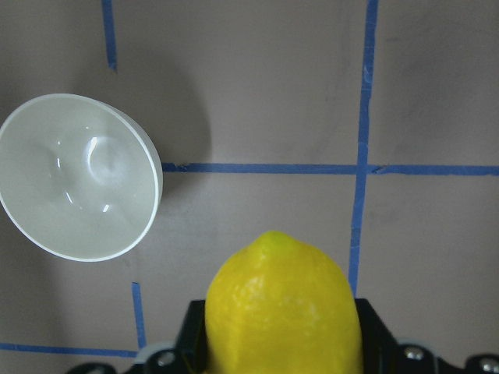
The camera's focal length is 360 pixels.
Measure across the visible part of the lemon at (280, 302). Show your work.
Physical span ≈ 5.6 cm
Opposite edges: (206, 302), (354, 302)
Span in the image = 354 - 206 = 148 px
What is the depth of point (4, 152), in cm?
31.7
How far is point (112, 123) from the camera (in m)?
0.360
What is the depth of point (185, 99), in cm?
35.4
